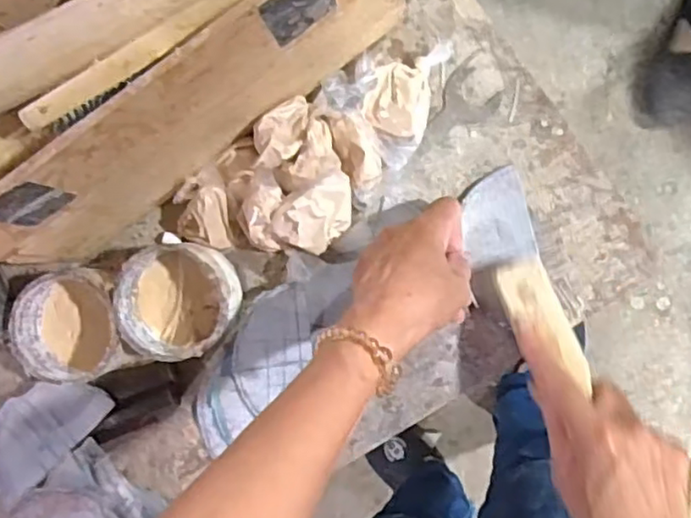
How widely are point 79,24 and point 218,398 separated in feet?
0.905

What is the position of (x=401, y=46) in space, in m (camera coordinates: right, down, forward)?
(0.042, -0.160, 0.493)

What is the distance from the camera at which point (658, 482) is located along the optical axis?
0.399 metres

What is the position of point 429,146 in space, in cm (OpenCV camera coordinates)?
(6.2, -8.3, 49.0)

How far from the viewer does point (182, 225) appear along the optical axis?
0.490 m

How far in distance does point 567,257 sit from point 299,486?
10.42 inches

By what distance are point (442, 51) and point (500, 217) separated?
127 mm

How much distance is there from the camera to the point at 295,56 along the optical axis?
1.350ft

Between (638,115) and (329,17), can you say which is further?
(638,115)

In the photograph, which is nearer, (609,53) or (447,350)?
(447,350)

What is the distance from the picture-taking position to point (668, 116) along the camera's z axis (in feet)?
3.493

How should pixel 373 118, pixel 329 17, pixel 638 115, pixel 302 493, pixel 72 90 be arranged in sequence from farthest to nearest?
pixel 638 115 > pixel 373 118 > pixel 329 17 > pixel 72 90 > pixel 302 493

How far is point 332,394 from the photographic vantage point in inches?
13.39

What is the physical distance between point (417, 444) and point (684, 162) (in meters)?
0.625

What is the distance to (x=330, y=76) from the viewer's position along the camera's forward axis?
1.603ft

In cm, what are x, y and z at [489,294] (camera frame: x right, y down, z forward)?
(10.2, 2.5, 47.9)

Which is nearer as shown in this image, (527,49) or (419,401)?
(419,401)

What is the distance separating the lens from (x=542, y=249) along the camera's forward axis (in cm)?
47.6

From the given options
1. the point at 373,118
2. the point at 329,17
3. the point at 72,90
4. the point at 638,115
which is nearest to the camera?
the point at 72,90

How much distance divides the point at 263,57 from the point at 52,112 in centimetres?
12.3

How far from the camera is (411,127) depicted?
473mm

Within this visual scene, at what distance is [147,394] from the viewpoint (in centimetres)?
50.2

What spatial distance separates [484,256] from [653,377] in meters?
0.723
